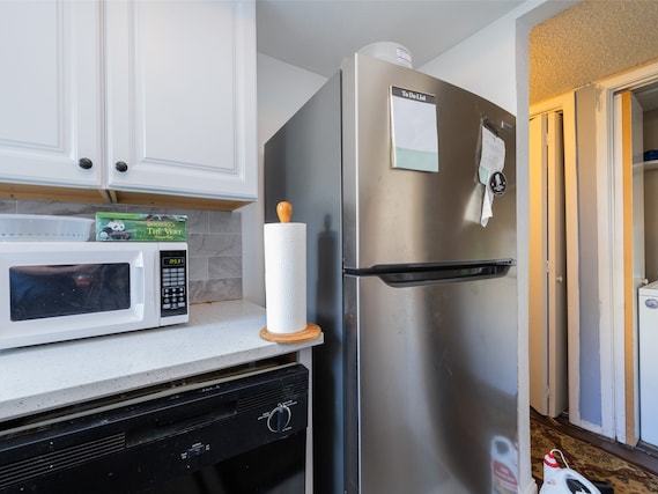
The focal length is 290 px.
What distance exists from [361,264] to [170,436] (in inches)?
22.4

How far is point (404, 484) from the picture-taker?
0.83m

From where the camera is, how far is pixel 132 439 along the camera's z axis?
0.56m

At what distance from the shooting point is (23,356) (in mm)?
658

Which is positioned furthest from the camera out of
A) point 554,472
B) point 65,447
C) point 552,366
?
point 552,366

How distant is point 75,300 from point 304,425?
2.33ft

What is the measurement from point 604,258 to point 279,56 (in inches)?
85.9

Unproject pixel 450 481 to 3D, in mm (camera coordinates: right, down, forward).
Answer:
(380, 743, 937)

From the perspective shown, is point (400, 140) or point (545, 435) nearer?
point (400, 140)

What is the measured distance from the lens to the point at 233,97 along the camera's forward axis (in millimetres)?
1026

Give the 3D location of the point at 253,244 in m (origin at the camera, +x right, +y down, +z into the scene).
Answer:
(-0.39, -0.01, 1.47)

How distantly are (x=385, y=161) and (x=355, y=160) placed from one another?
88mm

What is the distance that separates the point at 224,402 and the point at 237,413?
4cm

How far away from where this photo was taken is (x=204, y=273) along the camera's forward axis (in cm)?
132

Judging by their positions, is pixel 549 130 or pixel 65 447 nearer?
pixel 65 447

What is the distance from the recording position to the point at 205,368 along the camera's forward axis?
658mm

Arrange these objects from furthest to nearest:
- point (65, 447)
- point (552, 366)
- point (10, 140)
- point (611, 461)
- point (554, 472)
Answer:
point (552, 366) → point (611, 461) → point (554, 472) → point (10, 140) → point (65, 447)

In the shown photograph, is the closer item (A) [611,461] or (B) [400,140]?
(B) [400,140]

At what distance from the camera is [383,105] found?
0.78 meters

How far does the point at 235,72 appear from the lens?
1030 mm

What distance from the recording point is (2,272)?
0.66 m

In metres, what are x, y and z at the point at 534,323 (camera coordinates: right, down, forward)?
(1.38, 0.51, 2.03)

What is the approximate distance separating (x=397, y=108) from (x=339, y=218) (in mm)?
332
